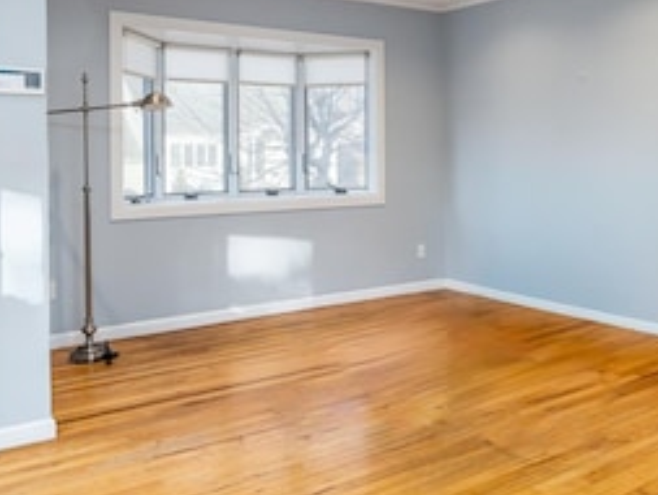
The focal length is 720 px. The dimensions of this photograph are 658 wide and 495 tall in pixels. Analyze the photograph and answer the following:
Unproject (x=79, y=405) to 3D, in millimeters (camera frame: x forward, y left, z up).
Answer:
(3927, 1294, -788)

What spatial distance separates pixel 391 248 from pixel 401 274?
27cm

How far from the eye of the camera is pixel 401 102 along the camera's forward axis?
6.43 m

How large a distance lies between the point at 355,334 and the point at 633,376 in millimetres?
1868

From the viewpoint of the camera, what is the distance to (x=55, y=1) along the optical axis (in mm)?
4715

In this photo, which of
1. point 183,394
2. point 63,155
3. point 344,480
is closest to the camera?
point 344,480

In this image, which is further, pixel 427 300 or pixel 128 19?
pixel 427 300

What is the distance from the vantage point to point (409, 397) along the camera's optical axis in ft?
13.1

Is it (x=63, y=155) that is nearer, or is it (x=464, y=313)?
(x=63, y=155)

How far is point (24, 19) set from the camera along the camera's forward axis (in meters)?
3.16

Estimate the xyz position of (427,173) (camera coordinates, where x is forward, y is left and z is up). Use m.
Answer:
(6.70, -0.93, 0.72)

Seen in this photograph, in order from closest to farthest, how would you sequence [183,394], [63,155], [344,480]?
1. [344,480]
2. [183,394]
3. [63,155]

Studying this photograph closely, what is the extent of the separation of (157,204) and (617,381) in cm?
331

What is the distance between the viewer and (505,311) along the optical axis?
5.96 meters

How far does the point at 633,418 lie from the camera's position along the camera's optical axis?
3.65 metres

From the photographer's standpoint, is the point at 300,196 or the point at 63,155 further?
the point at 300,196

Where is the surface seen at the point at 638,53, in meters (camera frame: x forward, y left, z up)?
(5.04, -2.24, 1.41)

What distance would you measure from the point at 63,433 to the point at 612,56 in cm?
438

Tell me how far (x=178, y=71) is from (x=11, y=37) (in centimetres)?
239

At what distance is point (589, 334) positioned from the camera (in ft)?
17.1

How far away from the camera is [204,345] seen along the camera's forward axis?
504 cm

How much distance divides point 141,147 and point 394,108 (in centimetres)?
229

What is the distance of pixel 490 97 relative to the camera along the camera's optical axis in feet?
20.5
